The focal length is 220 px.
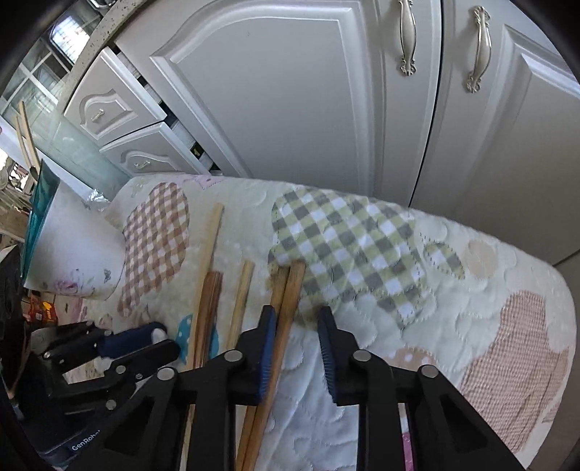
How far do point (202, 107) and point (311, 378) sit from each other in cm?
41.4

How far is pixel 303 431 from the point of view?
10.5 centimetres

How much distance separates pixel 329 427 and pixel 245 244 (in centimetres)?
13.2

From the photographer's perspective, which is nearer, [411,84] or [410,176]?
[411,84]

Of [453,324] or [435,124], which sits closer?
[453,324]

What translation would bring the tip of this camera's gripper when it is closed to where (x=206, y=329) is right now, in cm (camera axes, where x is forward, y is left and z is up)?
(0.9, 6.0, -1.2)

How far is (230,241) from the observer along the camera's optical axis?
0.523 ft

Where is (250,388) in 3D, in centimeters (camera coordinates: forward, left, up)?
(6.7, 1.5, -4.6)

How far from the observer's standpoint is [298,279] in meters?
0.13

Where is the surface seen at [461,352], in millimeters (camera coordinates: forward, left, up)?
(94, -99, -56)

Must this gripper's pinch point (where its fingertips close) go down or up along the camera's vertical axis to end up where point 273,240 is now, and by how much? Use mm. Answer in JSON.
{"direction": "up", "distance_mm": 48}

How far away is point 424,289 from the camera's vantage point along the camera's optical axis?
11.2cm

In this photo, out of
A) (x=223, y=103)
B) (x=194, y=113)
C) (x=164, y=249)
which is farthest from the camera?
(x=194, y=113)

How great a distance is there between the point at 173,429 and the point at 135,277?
0.603ft

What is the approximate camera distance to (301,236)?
14.5 centimetres

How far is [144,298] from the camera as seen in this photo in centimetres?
16.9

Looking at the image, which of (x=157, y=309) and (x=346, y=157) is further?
(x=346, y=157)

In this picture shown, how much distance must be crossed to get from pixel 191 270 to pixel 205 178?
9.1 centimetres

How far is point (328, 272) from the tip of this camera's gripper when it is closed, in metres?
0.03

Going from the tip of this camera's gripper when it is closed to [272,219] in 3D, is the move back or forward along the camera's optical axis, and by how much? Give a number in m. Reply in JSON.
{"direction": "forward", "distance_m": 0.025}

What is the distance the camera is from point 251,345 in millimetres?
88

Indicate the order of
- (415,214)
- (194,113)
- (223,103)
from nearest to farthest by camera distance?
1. (415,214)
2. (223,103)
3. (194,113)

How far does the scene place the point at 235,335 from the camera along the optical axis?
0.13 metres

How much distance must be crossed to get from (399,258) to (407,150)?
0.753 feet

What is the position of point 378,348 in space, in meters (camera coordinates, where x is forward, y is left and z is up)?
(0.111, -0.048, -0.051)

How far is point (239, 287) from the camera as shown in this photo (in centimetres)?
14.4

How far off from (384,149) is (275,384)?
31.9 centimetres
